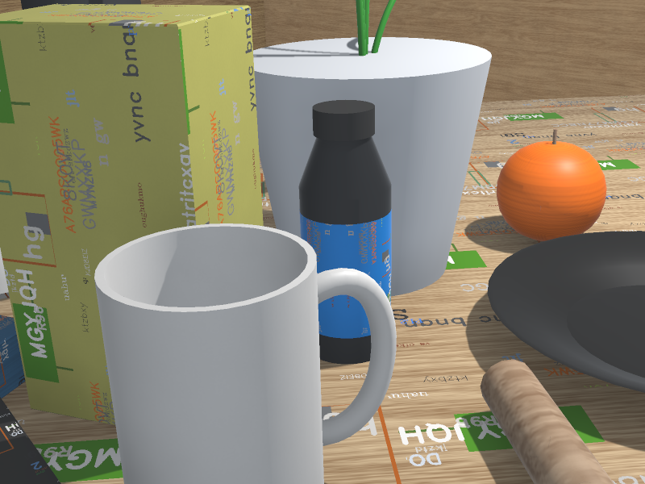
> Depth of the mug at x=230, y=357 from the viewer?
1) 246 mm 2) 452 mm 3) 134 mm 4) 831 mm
1
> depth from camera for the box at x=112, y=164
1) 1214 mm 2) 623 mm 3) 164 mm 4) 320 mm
4
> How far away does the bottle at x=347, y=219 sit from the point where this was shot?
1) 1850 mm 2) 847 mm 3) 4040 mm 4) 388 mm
4
